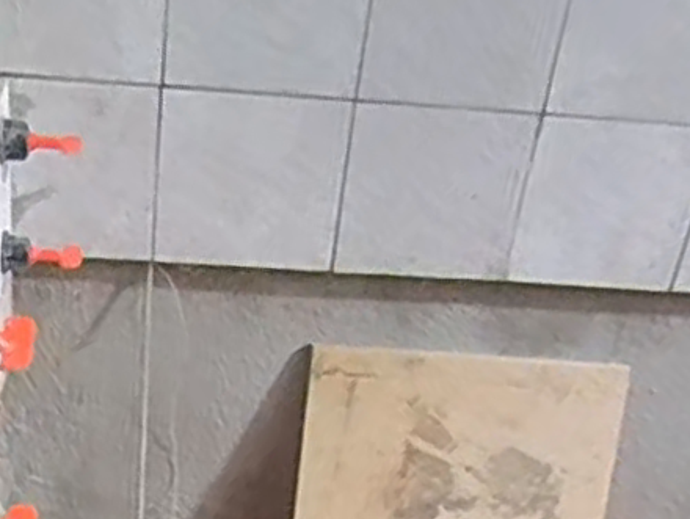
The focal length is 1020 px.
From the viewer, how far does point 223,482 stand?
0.952 metres

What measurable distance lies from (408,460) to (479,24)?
397 mm

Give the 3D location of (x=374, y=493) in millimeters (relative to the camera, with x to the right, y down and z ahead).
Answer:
(27, 218, 948)

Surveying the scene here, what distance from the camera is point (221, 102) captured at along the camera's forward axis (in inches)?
31.10

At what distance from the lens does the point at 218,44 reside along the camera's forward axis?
30.22 inches

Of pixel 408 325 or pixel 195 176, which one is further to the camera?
pixel 408 325

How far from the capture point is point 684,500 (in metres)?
1.064

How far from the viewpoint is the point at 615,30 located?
813mm

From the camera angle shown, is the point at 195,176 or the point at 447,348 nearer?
the point at 195,176

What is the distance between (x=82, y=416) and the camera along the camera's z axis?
0.911 metres

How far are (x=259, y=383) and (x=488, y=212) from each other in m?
0.255

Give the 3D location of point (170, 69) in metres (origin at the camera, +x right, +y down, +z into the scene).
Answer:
(-0.132, -0.144, 0.767)

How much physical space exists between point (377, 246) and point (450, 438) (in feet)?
0.696

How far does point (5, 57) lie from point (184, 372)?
31.9cm

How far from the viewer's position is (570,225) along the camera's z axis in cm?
88.1

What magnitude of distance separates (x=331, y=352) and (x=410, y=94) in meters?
0.238

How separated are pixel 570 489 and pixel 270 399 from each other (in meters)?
0.301

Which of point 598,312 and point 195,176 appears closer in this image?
point 195,176

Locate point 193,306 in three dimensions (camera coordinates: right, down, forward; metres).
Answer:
(-0.131, 0.040, 0.868)

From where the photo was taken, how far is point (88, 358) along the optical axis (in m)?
0.882

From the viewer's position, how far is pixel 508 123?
82.8cm
